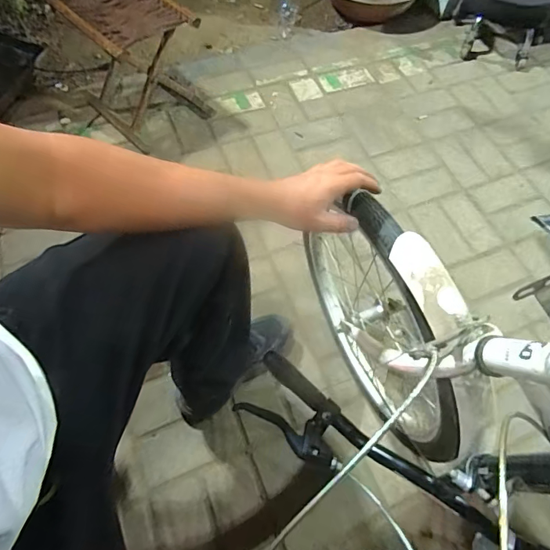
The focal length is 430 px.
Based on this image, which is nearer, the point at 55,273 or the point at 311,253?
the point at 55,273

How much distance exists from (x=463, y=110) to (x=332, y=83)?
0.417 meters

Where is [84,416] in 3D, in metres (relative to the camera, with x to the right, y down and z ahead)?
(-0.199, 0.148, 0.463)

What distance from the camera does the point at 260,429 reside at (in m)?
0.862

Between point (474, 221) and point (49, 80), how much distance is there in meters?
1.331

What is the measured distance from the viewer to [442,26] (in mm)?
1484

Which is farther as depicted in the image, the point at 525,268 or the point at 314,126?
the point at 314,126

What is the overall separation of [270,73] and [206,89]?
0.692ft

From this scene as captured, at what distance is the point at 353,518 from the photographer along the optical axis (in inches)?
31.05

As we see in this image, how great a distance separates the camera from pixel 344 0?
1399 millimetres

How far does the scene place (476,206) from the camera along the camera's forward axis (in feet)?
3.778

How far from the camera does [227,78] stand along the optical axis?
52.59 inches

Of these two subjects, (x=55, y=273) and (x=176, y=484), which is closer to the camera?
(x=55, y=273)

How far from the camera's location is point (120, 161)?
405 mm

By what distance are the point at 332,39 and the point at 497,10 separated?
0.541 metres

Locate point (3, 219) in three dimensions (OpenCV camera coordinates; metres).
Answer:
(-0.224, -0.047, 0.360)

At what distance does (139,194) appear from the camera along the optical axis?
421 mm

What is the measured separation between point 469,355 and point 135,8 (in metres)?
1.114

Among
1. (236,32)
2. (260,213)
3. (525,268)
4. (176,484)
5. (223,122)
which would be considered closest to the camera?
(260,213)

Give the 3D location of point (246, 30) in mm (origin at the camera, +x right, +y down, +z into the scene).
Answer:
(-103, -882, 1507)

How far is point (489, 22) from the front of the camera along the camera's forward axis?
142.4 cm

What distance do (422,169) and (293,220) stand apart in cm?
83.2

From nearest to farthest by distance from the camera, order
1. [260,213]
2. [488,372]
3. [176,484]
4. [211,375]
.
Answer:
[488,372]
[260,213]
[211,375]
[176,484]
